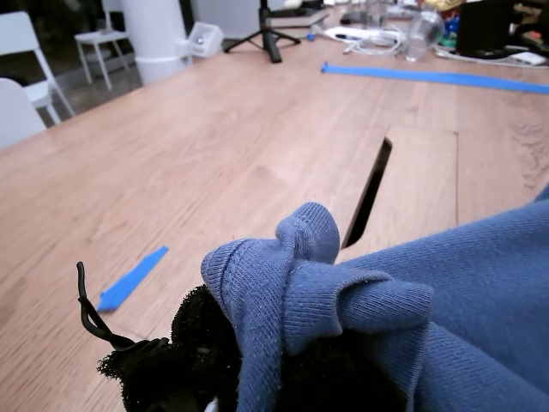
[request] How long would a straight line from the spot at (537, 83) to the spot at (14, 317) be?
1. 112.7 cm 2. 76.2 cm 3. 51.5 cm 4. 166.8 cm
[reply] 2
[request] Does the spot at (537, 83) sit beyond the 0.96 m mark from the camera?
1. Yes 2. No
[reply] 2
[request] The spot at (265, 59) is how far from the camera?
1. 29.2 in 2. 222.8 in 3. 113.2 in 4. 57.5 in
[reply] 1
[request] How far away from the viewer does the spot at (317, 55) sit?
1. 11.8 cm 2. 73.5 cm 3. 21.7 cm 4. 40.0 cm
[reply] 2
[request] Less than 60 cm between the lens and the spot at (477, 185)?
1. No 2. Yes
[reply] 2
